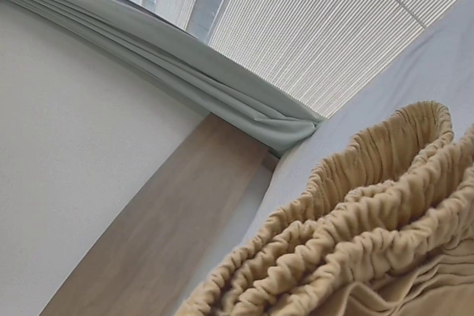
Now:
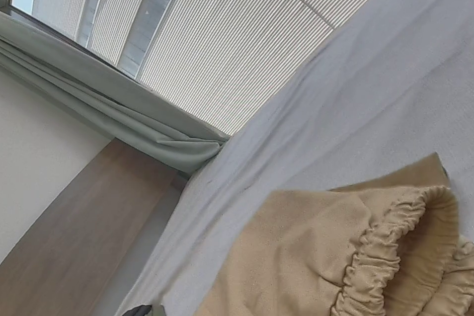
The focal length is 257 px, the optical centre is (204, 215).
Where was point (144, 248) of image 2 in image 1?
[240, 219]
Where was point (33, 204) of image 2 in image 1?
[136, 174]
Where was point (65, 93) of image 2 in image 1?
[162, 70]
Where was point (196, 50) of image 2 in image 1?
[295, 33]
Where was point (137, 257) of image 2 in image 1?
[234, 227]
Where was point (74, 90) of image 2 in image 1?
[173, 67]
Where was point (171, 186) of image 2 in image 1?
[262, 163]
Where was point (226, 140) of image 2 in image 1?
[321, 121]
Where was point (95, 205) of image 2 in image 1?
[195, 177]
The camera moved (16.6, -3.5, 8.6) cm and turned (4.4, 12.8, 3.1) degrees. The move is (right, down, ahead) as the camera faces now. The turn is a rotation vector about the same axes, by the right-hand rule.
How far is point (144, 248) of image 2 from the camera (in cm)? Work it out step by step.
In image 1: (240, 219)
Lens distortion: small
With the camera's turn undone = (240, 219) rotated by (-4.4, -12.8, -3.1) degrees = (183, 238)
Parallax in x = 183 - 144 = 39 px
Pixels from centre = 183 - 204 = -21 px
Depth = (focal length * move right - pixels from centre * move ahead) / parallax = (257 * 16.6 - (-21) * 8.6) / 39 = (4266.2 - (-180.6)) / 39 = 4446.8 / 39 = 114.0 cm
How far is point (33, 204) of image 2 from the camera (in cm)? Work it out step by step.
In image 1: (136, 174)
Lens distortion: too large to triangulate
Depth ~ 99.4 cm
